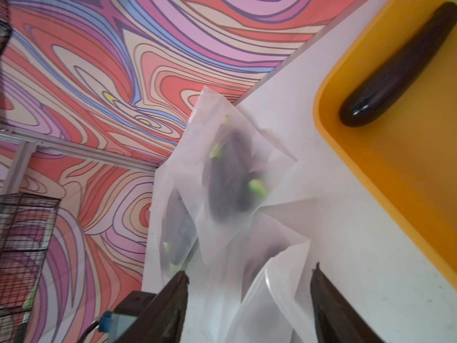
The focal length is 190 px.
[request] As the picture shows it, must the yellow tray at (441, 159) be moved right or left so that it lines up with the unmoving gripper?
[reply] Left.
[request] Tell me if the yellow tray at (441, 159) is up or down from the dark purple eggplant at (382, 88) in this photo.
[reply] Down.
[request] Are the jaws located left of the dark purple eggplant in this frame? True or false?
[reply] True.
